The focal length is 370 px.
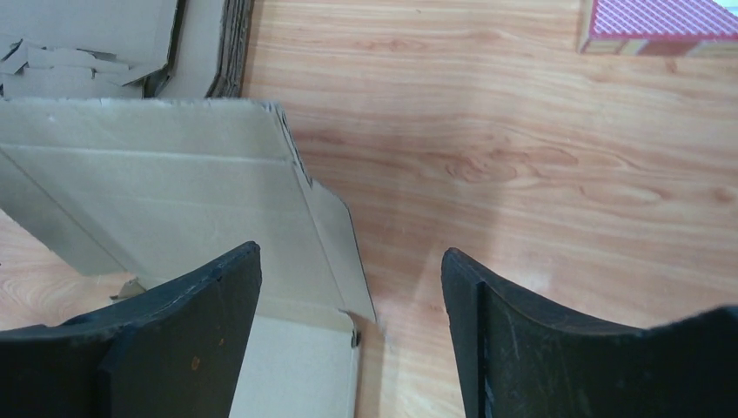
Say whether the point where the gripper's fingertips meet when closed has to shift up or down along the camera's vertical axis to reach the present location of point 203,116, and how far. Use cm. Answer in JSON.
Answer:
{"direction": "up", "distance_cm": 5.5}

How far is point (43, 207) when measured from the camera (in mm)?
241

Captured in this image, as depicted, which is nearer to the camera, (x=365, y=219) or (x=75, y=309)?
(x=365, y=219)

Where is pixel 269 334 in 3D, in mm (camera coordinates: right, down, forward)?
(-75, 100, 292)

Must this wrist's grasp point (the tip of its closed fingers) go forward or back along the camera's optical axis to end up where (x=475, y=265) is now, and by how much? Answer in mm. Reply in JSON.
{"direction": "back", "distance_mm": 32}

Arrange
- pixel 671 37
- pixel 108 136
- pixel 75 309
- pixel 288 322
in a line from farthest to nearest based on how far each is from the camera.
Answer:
1. pixel 75 309
2. pixel 288 322
3. pixel 671 37
4. pixel 108 136

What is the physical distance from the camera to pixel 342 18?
286 mm

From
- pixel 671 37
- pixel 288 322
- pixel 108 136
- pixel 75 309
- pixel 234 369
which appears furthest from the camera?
pixel 75 309

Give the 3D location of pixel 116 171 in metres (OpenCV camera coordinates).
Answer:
(-0.133, -0.019, 0.197)

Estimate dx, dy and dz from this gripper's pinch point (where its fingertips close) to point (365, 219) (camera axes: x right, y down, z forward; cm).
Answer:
(0.6, -0.9, 12.5)

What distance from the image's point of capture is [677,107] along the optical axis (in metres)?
0.224

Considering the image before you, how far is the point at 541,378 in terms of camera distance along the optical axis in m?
0.063

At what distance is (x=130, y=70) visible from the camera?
29.1 centimetres

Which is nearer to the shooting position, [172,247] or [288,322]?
[172,247]

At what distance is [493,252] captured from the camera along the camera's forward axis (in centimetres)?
25.0

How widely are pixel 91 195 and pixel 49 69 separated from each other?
0.632 feet

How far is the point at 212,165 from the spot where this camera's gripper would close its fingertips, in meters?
0.080

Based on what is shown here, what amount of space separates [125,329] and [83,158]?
17.2 cm

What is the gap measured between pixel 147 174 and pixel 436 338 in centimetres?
20.5

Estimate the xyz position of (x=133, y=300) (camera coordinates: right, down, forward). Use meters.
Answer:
(-0.056, 0.023, 0.090)

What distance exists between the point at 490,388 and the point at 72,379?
0.084 meters

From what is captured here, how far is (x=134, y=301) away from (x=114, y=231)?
0.194 m

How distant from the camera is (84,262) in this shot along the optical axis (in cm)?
28.7

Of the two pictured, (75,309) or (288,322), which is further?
(75,309)

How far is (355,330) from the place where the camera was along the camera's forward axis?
0.270 m

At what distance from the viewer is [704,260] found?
0.218m

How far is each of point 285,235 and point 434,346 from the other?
0.134m
